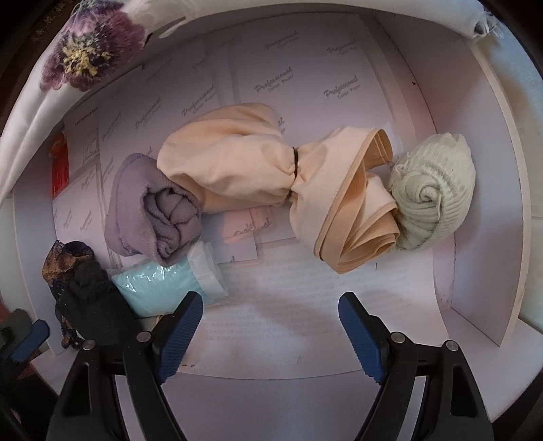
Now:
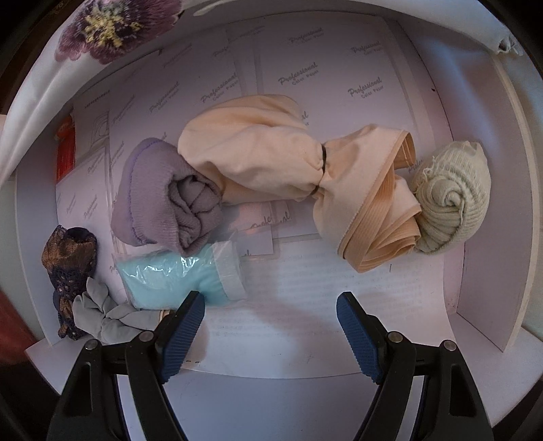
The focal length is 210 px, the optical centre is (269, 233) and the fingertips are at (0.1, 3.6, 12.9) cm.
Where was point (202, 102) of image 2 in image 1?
[183, 115]
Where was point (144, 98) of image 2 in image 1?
[129, 114]
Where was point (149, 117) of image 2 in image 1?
[135, 132]
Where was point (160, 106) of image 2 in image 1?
[144, 121]
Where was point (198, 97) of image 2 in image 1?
[179, 111]
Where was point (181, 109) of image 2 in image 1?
[164, 123]
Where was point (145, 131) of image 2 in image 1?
[132, 146]
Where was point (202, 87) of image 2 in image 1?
[182, 100]
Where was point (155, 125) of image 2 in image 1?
[141, 140]
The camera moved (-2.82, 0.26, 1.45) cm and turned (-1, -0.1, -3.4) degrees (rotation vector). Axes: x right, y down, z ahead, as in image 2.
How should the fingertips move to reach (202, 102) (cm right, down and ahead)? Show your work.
Match in image 1: (183, 115)
Lens distortion: too large to triangulate
Depth by eye ≈ 13.5 cm
Right of the camera ≈ -5.3 cm
Down from the camera ≈ -10.3 cm
From the fingertips = (right, down, depth) - fingertips = (-5.3, -10.3, 13.5) - (0.1, 3.6, 12.9) = (-5.4, -13.9, 0.6) cm
Would the fingertips close on that exact spot? no
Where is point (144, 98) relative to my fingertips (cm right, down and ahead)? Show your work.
Match in image 1: (129, 114)
Lens distortion: too large to triangulate
Depth by eye ≈ 14.5 cm
Right of the camera ≈ -12.2 cm
Down from the camera ≈ -13.2 cm
From the fingertips = (right, down, depth) - fingertips = (-12.2, -13.2, 14.5) - (0.1, 3.6, 12.9) = (-12.3, -16.8, 1.6) cm
Would the fingertips close on that exact spot? no
